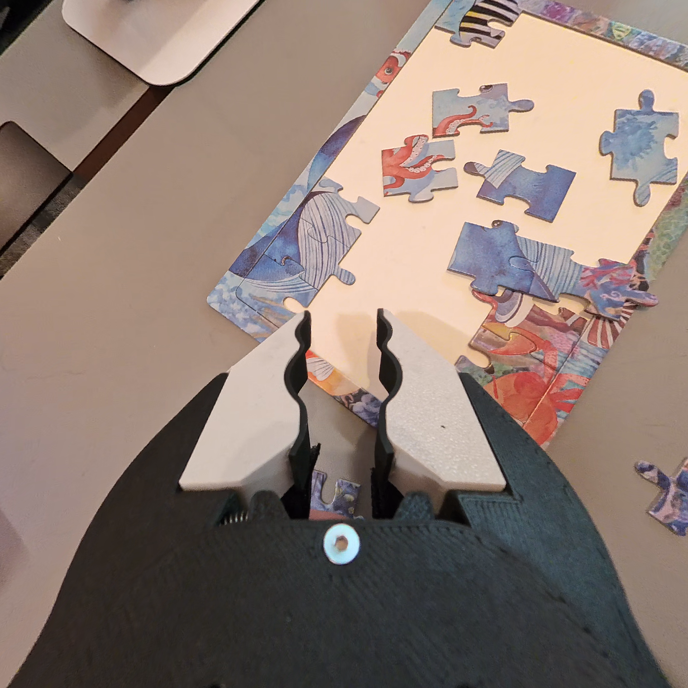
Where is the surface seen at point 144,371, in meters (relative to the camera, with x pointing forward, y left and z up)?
(0.191, 0.132, -0.018)

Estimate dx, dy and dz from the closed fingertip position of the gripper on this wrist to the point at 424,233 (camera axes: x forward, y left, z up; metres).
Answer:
(0.032, -0.051, 0.055)

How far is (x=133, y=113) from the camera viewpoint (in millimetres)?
231

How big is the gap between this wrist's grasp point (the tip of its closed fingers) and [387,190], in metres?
0.098

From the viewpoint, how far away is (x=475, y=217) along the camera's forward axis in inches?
7.11

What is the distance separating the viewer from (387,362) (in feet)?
0.334

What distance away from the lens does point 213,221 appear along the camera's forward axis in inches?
8.03

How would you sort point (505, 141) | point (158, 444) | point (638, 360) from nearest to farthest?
point (158, 444)
point (638, 360)
point (505, 141)

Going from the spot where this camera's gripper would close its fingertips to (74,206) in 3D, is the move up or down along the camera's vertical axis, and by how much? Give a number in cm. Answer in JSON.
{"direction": "up", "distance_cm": 9.0}

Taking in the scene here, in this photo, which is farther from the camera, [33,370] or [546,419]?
[33,370]

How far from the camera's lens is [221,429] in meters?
0.074

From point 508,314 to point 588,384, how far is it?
2.17 inches

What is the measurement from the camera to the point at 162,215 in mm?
210

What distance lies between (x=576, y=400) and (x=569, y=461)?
32 millimetres

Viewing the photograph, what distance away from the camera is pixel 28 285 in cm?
21.5

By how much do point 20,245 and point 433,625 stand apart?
34.5cm

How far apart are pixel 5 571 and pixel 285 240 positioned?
0.274m

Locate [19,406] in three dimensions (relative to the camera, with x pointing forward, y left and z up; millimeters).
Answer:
(199, 224, -43)

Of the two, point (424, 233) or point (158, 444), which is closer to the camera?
point (158, 444)

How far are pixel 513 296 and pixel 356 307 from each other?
0.302 ft

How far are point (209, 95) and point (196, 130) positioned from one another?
1.24 inches

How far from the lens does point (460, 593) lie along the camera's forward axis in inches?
1.72

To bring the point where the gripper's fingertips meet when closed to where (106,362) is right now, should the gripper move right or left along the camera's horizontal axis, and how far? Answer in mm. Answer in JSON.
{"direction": "left", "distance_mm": 161}

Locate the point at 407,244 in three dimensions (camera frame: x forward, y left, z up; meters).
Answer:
(0.184, -0.040, 0.063)

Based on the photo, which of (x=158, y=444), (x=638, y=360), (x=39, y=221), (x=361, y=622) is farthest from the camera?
(x=39, y=221)

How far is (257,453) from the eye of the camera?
69 mm

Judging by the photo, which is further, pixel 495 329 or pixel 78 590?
pixel 495 329
